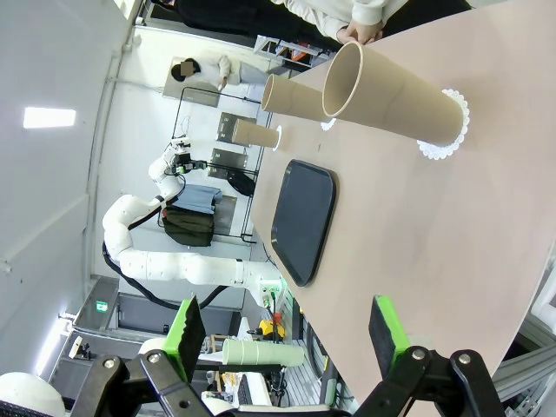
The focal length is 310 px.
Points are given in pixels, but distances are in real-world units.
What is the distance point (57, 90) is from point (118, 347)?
295.7cm

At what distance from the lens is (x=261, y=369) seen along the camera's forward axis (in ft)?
2.89

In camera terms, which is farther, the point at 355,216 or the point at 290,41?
the point at 290,41

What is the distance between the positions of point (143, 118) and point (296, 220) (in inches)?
159.31

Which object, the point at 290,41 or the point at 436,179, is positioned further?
the point at 290,41

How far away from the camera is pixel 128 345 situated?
3.34 m

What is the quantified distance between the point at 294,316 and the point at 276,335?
0.14 meters

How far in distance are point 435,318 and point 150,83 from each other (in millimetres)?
4594

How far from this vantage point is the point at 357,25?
676 mm

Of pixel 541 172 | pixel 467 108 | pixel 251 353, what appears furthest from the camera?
pixel 251 353

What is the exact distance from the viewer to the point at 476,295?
27.7cm

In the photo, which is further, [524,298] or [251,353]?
[251,353]

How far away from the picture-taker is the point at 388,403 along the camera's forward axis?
7.7 centimetres

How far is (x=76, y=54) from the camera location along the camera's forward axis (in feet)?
7.83

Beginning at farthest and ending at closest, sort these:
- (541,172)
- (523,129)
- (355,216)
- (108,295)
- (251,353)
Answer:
(108,295), (251,353), (355,216), (523,129), (541,172)

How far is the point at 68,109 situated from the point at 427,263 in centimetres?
349.5

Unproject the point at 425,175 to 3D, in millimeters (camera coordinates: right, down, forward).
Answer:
(195, -55, 386)

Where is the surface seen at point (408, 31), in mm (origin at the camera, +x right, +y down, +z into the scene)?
(222, -315, 440)

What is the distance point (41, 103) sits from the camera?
2.03 m

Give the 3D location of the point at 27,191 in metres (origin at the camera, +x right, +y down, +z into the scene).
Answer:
(-2.191, -0.219, 2.118)

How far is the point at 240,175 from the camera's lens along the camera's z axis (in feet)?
14.40

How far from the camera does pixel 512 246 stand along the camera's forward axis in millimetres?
246

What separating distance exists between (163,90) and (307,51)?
2177mm
